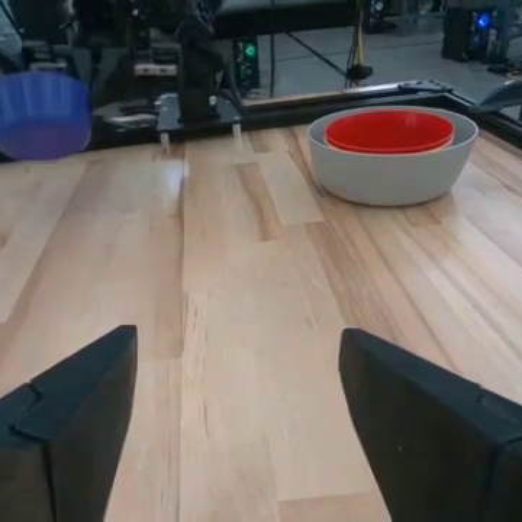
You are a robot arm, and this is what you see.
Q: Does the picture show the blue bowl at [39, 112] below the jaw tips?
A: No.
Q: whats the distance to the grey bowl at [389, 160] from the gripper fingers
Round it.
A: 0.36 m in a straight line.
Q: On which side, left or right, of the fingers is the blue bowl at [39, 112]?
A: Should be left.
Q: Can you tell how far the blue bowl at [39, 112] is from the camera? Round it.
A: Roughly 0.44 m.
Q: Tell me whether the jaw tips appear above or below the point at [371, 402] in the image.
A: In the image, the jaw tips are above the point at [371, 402].
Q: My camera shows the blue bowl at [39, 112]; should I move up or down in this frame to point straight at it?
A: Go up.
